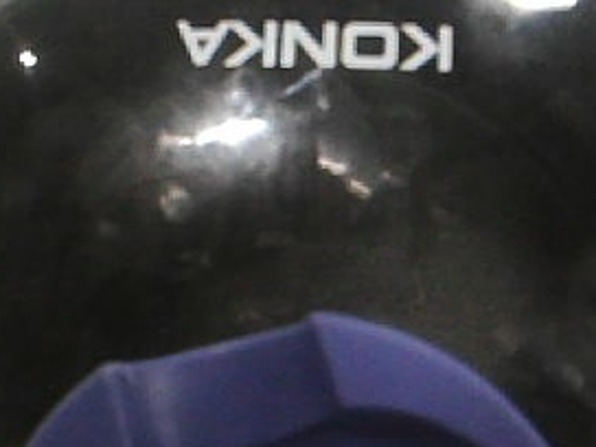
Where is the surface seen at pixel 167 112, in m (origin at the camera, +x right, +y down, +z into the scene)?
(-0.018, -0.015, 0.149)

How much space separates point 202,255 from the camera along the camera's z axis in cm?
15.0

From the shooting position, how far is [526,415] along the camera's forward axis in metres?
0.148

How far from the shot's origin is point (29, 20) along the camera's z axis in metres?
0.145

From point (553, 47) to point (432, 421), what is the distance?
68mm

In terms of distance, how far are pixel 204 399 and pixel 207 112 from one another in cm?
5.9

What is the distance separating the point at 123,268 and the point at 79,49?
30 mm

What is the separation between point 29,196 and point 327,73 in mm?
45

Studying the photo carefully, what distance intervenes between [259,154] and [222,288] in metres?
0.019

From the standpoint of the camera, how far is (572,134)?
0.148 meters

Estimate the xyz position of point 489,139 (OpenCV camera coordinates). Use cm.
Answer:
(2.6, -1.2, 14.9)

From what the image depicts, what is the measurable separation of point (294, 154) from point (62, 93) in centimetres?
3.3

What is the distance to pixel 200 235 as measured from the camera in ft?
0.493

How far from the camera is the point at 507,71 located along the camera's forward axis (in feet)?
0.484

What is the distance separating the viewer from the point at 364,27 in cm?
14.7

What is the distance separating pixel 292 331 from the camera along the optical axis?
3.95 inches

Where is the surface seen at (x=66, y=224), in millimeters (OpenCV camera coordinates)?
(-32, 0, 151)

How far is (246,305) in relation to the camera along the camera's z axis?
5.91 inches
